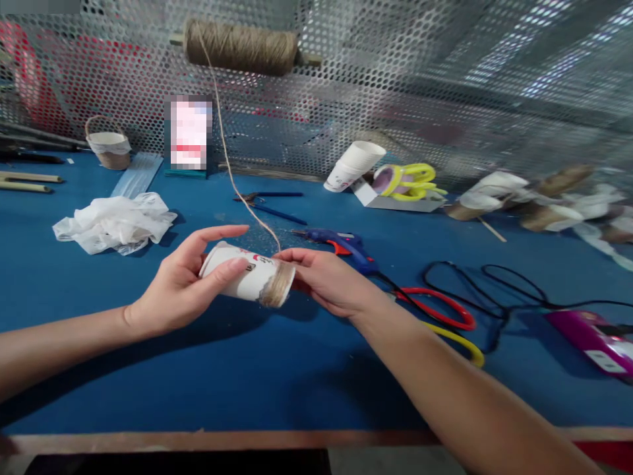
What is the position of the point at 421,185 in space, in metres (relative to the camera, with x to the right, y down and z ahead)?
(0.190, -0.139, 0.528)

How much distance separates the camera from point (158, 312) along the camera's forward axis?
0.124 metres

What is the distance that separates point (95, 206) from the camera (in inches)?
7.70

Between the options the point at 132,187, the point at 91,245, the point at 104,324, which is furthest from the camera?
the point at 132,187

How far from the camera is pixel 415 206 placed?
58.8 centimetres

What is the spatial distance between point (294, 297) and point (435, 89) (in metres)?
0.537

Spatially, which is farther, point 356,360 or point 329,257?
point 356,360

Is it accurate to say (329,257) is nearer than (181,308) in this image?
No

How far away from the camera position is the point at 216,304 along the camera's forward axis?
23.2cm

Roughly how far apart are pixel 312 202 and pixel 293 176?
12.9 centimetres

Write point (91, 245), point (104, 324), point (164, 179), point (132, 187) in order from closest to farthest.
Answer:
point (104, 324) → point (91, 245) → point (132, 187) → point (164, 179)

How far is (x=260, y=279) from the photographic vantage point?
171 mm

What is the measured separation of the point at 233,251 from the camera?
0.178 meters

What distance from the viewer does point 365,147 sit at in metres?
0.489

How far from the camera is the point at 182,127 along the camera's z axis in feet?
1.133

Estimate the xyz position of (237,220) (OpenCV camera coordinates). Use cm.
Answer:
(-13.5, -4.1, 35.3)

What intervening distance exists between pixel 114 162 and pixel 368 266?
0.525 metres

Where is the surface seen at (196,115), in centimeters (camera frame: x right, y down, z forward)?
(-23.0, -32.9, 36.1)

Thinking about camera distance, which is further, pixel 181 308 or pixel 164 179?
pixel 164 179

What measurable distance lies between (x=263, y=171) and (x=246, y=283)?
0.451 metres

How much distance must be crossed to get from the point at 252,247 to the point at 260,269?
0.525ft

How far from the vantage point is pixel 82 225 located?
0.190 m

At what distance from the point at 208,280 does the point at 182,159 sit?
36.9 cm
